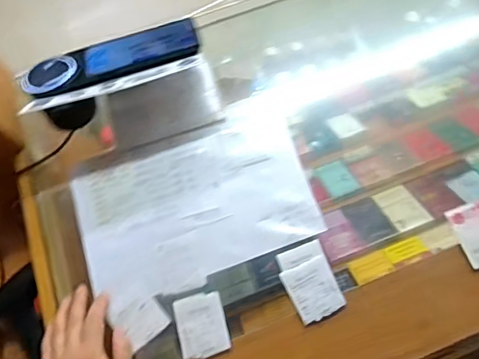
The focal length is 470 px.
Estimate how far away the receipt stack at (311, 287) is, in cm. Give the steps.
Edges: (293, 248), (325, 319)
Real size ≈ 9.5 cm
Apparent size = √((325 − 293)² + (319 − 248)²) = 78 px
Distance from the camera = focal length × real size ÷ apparent size = 470 × 9.5 ÷ 78 = 57.2 cm
